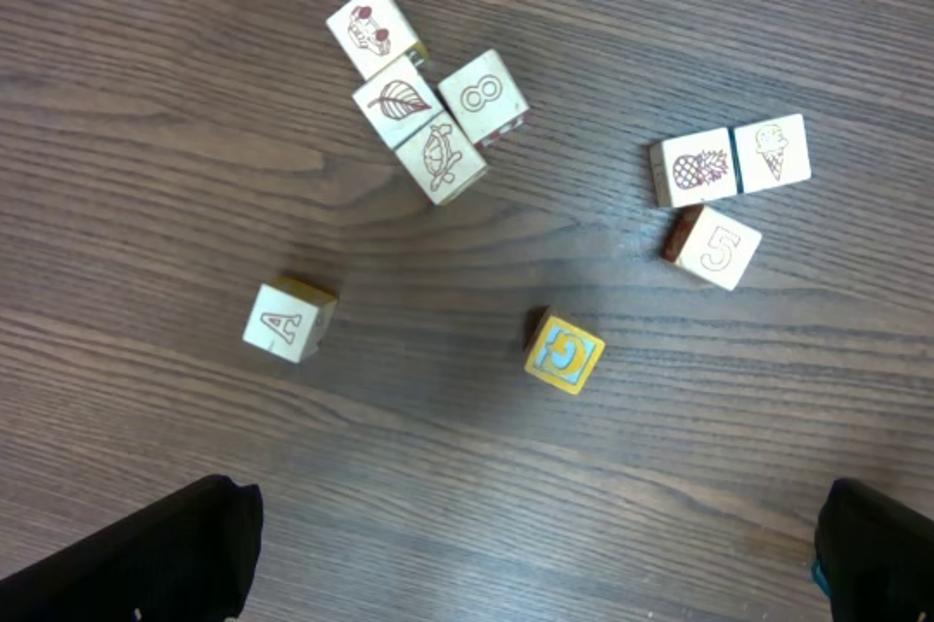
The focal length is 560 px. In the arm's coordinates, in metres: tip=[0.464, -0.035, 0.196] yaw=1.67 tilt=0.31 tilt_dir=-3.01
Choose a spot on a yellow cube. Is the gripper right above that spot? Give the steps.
Yellow cube: pixel (568, 348)
Going straight down, the gripper lands at: (519, 320)
Gap right in the picture ~ 0.023 m
Gap up in the picture ~ -0.008 m
Picture right, in the arm's axes = (cos(yaw), sin(yaw)) = (cos(1.67), sin(1.67)) = (-0.099, 0.995)
Picture up, in the arm's axes = (-sin(yaw), cos(yaw)) = (-0.995, -0.099)
Move = gap right * picture right + gap up * picture up = 0.023 * (-0.099, 0.995) + (-0.008) * (-0.995, -0.099) = (0.006, 0.024) m
New position = tip + move = (0.464, -0.035) + (0.006, 0.024) = (0.470, -0.011) m
Length of the move = sqrt(0.006**2 + 0.024**2) = 0.025 m
Lined up (within 0.02 m)? 0.025 >= 0.02, so no
